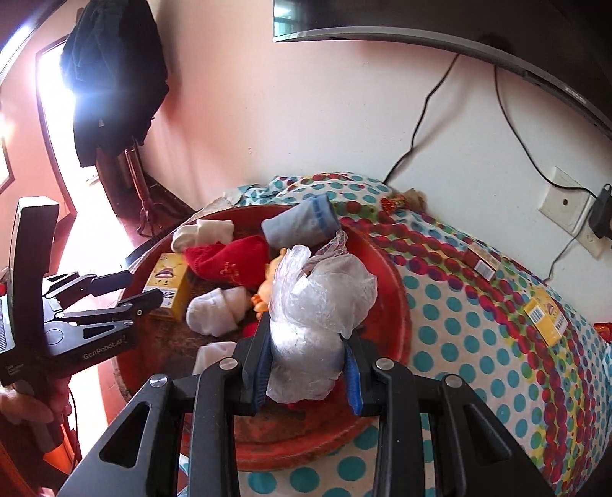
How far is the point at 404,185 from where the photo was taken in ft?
1.358

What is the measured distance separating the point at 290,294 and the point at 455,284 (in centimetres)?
28.4

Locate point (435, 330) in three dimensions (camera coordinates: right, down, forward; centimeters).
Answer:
(15.2, 8.1, 23.5)

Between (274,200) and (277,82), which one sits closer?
(274,200)

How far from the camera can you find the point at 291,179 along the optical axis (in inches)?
22.61

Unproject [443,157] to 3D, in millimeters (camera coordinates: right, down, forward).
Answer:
(238, -177, 327)

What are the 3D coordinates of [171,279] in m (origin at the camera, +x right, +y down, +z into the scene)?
(-0.157, 0.023, 0.244)

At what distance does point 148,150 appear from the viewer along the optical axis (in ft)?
4.887

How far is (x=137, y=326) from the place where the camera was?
225mm

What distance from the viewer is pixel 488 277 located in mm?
277

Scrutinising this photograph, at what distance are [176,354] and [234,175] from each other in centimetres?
72.8

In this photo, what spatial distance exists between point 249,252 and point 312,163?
379mm

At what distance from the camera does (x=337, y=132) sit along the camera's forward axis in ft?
1.454

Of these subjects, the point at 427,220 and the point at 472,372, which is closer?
the point at 472,372

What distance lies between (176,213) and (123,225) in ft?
1.876

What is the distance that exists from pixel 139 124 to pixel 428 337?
1.197 metres

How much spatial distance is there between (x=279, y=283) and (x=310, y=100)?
489mm

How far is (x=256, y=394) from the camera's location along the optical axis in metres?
0.065

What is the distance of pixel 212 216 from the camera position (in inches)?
12.74

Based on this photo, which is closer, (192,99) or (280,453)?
(280,453)

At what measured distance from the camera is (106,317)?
124 mm

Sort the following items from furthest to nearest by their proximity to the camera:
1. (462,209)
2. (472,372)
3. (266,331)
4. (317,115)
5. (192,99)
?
(192,99)
(317,115)
(462,209)
(472,372)
(266,331)

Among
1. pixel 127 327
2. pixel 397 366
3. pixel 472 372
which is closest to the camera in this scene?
pixel 397 366
